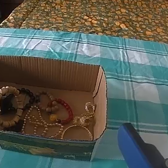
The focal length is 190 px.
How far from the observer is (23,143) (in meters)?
0.33

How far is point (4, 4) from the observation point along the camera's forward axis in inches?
84.81

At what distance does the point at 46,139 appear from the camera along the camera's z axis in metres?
0.31

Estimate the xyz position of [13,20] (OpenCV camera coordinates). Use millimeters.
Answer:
(-542, -487, 1352)

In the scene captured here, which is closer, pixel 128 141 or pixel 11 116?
pixel 128 141

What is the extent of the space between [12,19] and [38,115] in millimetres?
1182

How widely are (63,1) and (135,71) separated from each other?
1417mm

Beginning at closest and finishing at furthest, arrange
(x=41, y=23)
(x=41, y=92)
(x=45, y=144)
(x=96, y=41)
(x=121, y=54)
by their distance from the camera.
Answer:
1. (x=45, y=144)
2. (x=41, y=92)
3. (x=121, y=54)
4. (x=96, y=41)
5. (x=41, y=23)

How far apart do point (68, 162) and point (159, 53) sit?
528 mm

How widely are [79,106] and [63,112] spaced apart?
0.139 ft

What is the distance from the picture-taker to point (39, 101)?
1.495 feet

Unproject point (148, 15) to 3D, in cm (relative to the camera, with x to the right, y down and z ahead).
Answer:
(64.3, -64.8, 170.2)

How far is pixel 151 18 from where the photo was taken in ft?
5.43

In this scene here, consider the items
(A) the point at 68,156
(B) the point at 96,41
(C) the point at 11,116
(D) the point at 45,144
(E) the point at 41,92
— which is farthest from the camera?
(B) the point at 96,41

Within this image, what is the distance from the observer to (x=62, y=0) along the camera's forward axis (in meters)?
1.76

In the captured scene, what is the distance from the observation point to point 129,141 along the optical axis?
4.52 inches

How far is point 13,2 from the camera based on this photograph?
2143 millimetres

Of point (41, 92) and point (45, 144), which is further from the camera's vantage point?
point (41, 92)

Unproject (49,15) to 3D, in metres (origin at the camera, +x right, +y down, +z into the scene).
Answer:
(-0.281, -0.568, 1.515)

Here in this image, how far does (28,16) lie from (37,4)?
0.29 metres

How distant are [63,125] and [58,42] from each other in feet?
1.17

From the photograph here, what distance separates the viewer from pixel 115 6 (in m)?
1.77
